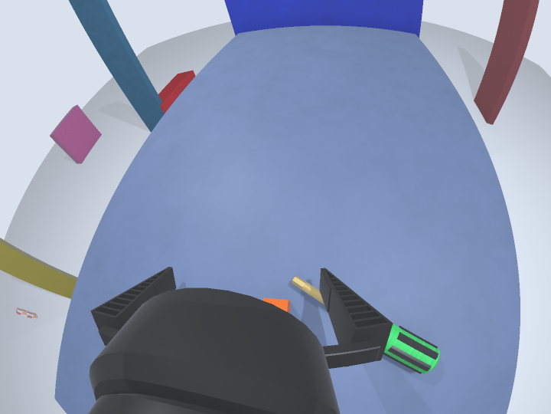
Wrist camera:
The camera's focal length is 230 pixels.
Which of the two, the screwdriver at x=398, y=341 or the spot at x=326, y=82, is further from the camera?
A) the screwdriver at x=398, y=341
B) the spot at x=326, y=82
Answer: B) the spot at x=326, y=82
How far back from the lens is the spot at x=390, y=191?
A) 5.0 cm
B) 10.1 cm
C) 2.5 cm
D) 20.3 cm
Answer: D) 20.3 cm
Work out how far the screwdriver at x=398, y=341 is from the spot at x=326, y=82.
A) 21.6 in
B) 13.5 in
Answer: B) 13.5 in
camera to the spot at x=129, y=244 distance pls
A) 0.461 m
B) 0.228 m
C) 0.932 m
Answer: B) 0.228 m
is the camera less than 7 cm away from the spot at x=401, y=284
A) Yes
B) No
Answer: B) No
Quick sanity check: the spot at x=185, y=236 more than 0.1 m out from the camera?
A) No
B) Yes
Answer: B) Yes
